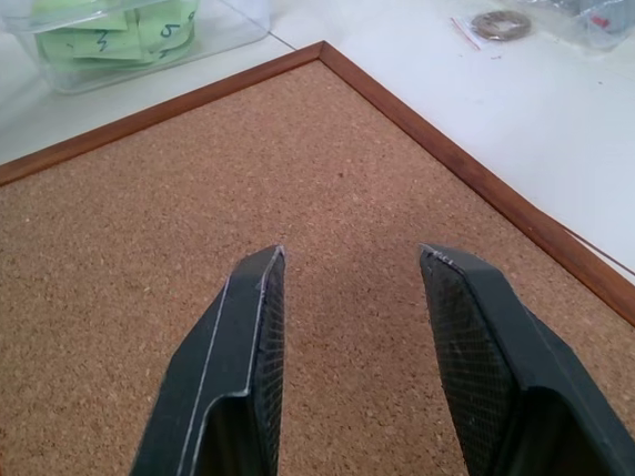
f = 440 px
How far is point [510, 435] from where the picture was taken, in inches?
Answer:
2.4 in.
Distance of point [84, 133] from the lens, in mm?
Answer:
294 mm.
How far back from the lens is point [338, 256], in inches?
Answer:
9.0 in.
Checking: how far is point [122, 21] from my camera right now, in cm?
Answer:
32.0 cm.
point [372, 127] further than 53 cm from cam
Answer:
No.
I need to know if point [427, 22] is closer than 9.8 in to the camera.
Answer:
No.
